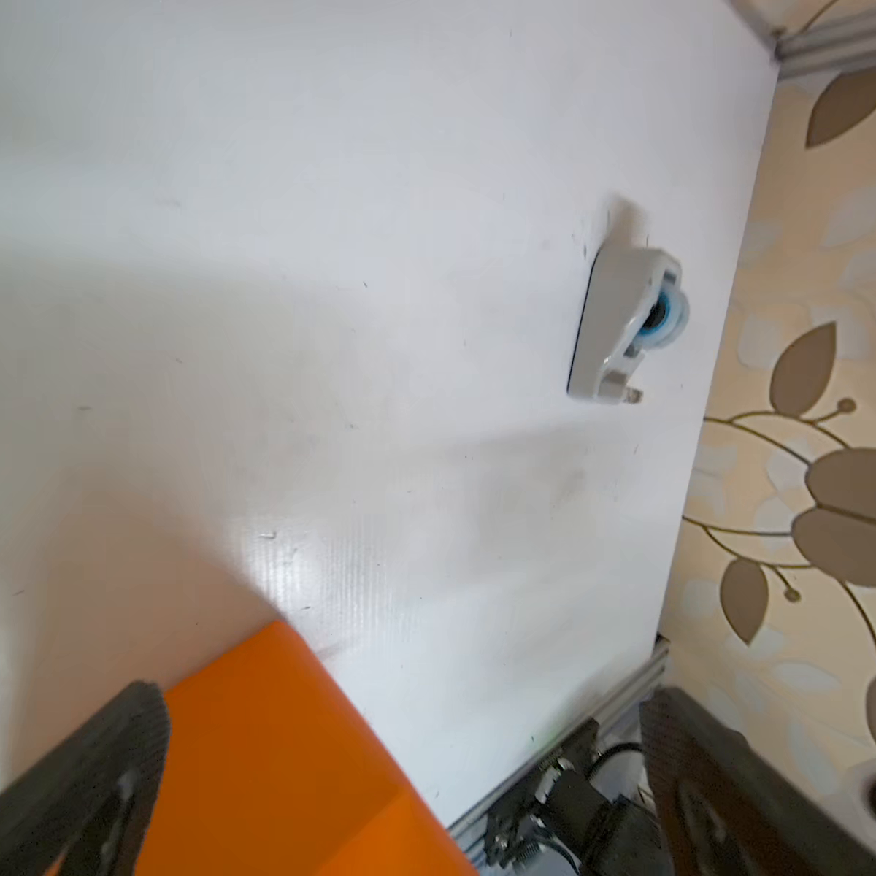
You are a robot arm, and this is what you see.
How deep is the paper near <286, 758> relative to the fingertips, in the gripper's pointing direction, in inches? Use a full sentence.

The along-axis distance from the fingertips to the paper near <286, 758> works out to 2.4 in.

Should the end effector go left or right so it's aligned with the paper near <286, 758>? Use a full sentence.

From the hand's current position, the paper near <286, 758> is to the left.

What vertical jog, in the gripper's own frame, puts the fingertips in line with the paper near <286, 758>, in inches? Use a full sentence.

In the gripper's frame, the vertical correction needed to align with the paper near <286, 758> is 4.3 in down.

